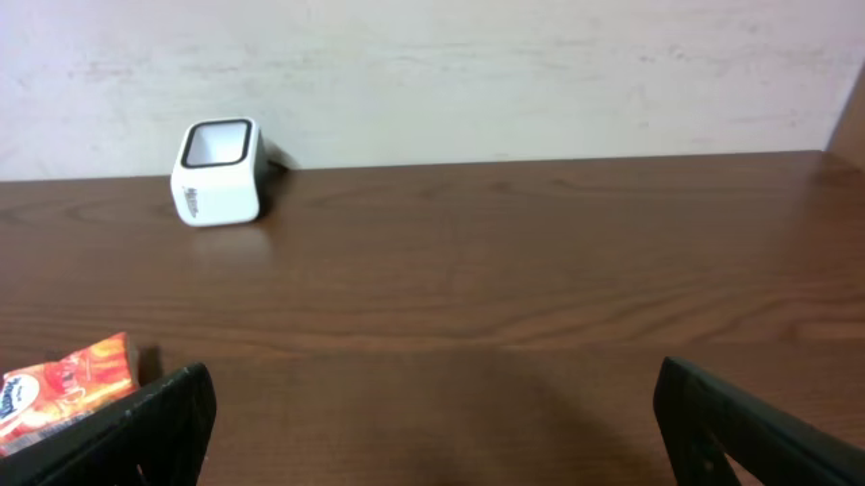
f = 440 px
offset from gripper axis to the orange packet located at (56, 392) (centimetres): 23.0 left / 12.5 down
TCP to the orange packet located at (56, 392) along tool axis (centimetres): 13.1
